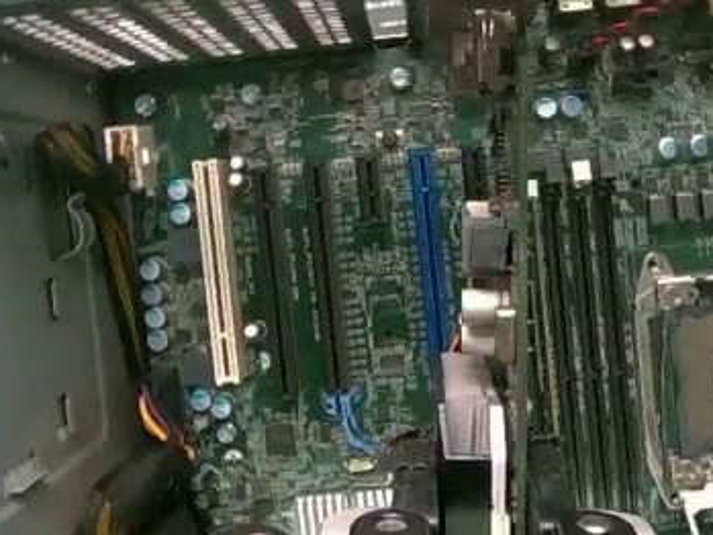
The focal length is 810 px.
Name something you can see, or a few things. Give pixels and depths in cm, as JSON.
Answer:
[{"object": "motherboard", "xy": [368, 313], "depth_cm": 32.1}, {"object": "gpu", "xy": [481, 405], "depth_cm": 14.4}]

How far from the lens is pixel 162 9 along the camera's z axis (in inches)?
9.19

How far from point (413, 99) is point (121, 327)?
14.4cm

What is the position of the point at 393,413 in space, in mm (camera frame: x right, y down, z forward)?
(15, 58, 322)

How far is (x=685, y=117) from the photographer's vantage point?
0.305m

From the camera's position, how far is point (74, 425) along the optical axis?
0.921 ft

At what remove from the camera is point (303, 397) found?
32.5 centimetres

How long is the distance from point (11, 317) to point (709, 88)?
26.2 cm

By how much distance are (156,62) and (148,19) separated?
0.067m

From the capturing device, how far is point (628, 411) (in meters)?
0.313

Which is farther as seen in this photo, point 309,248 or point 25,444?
point 309,248

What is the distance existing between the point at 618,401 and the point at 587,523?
21.5 cm

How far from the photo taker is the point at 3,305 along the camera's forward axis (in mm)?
243

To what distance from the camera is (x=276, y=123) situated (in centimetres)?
31.9

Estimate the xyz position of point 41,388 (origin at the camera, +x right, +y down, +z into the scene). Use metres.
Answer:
(-0.098, 0.038, 0.262)

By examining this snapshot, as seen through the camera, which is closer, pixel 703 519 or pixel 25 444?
pixel 25 444

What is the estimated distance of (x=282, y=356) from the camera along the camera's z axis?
0.316 meters
